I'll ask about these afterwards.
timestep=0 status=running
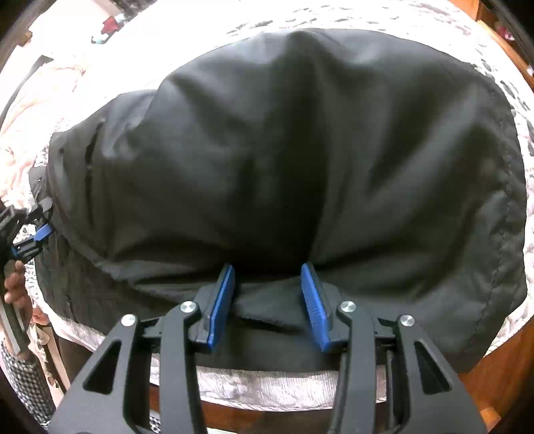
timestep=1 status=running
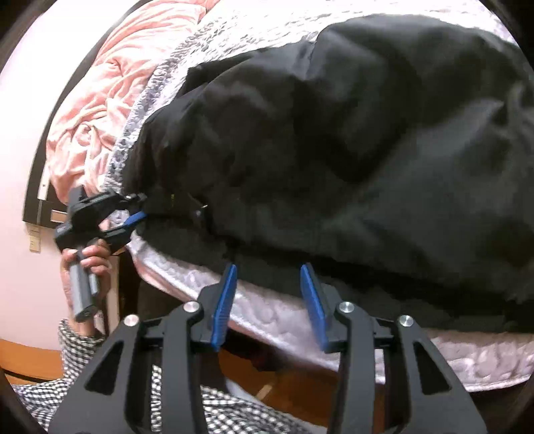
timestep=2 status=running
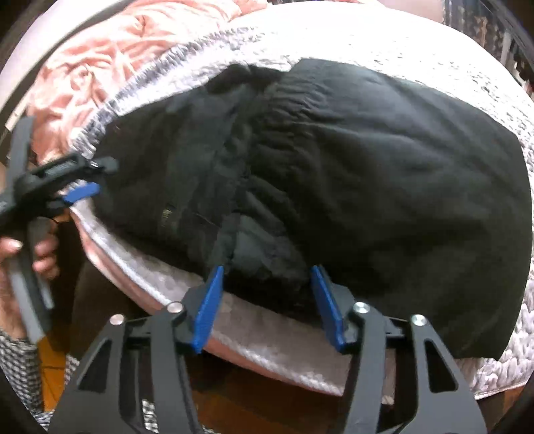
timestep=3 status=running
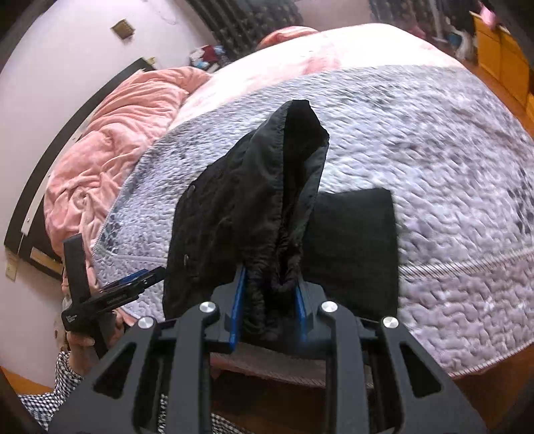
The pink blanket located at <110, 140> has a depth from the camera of 66 centimetres.
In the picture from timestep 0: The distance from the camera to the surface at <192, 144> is 10 centimetres.
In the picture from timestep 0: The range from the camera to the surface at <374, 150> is 9 centimetres.
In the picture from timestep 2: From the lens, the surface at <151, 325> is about 6 centimetres away.
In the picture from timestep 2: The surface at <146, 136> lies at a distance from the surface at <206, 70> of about 26 centimetres.
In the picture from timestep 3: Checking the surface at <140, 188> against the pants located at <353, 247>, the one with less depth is the pants located at <353, 247>.
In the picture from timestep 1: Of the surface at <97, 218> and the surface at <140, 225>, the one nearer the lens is the surface at <97, 218>.
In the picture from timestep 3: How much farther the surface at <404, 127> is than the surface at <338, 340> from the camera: 25 centimetres.
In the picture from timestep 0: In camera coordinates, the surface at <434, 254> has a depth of 9 centimetres.
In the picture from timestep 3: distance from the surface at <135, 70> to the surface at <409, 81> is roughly 212 centimetres
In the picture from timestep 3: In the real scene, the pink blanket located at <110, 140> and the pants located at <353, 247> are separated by 100 centimetres, point to point.
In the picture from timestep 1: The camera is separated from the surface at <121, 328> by 6 centimetres.
